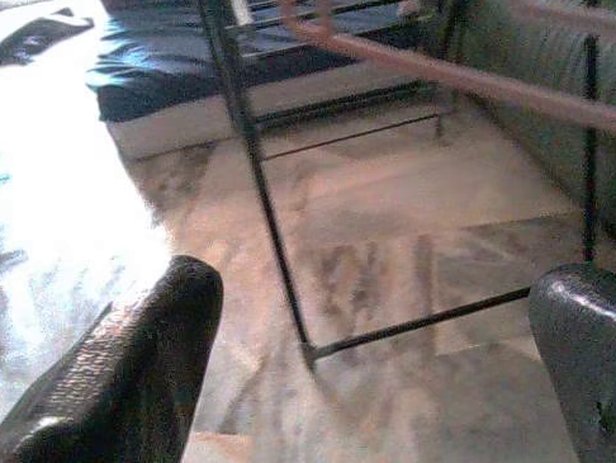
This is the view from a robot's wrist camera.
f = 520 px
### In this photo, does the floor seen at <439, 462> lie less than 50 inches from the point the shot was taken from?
yes

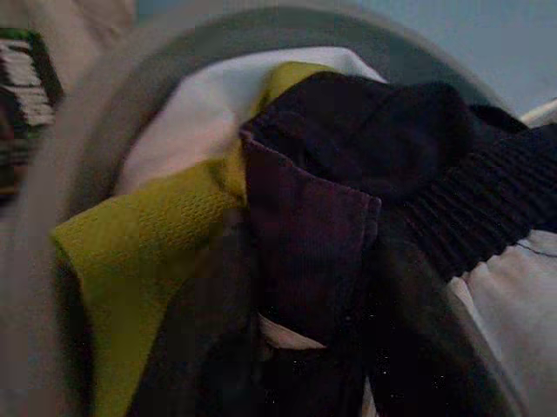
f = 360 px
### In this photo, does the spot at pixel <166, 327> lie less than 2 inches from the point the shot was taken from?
no

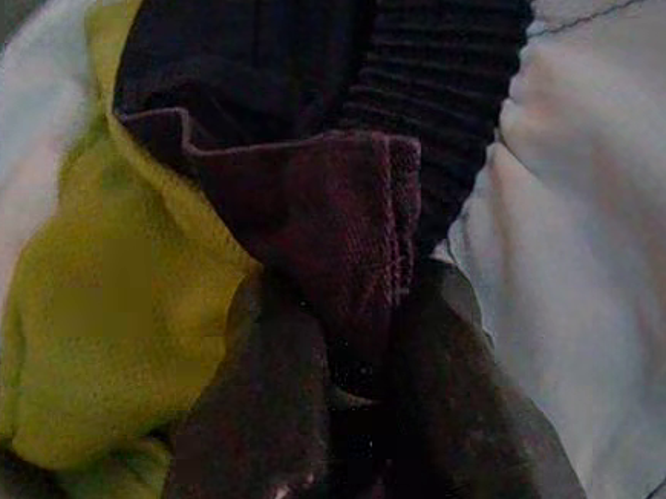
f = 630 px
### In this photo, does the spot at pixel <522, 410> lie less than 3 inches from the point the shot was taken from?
yes

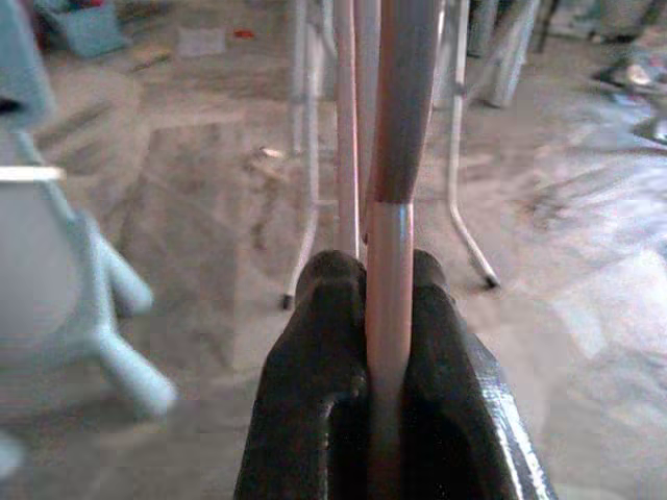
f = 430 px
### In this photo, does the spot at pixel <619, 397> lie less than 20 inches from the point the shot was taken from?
no

